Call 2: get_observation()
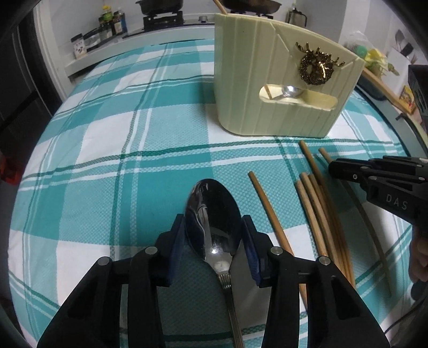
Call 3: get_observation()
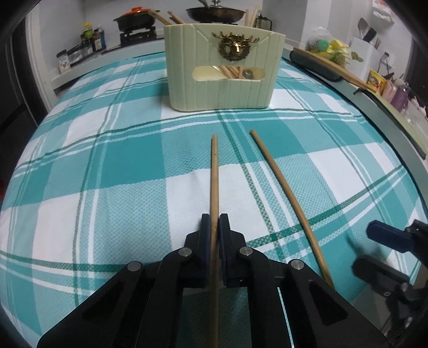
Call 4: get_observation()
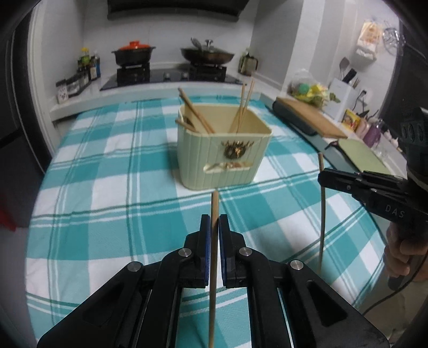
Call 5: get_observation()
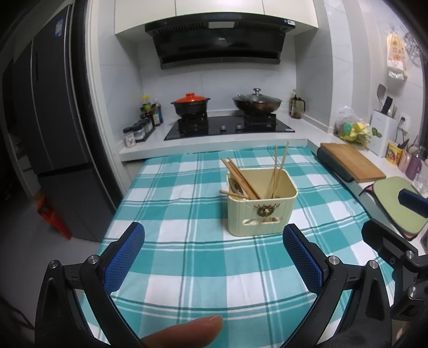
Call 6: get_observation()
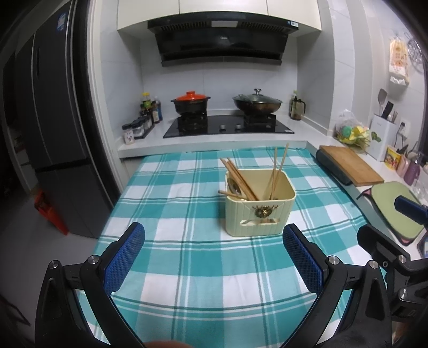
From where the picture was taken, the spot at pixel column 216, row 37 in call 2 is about 129 millimetres away.
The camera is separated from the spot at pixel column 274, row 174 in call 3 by 156 millimetres.
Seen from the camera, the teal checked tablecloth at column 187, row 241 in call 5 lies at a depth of 393 millimetres.
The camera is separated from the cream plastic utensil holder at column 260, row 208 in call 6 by 334 millimetres.
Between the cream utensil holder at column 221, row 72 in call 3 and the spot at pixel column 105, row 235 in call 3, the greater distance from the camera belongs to the cream utensil holder at column 221, row 72 in call 3.
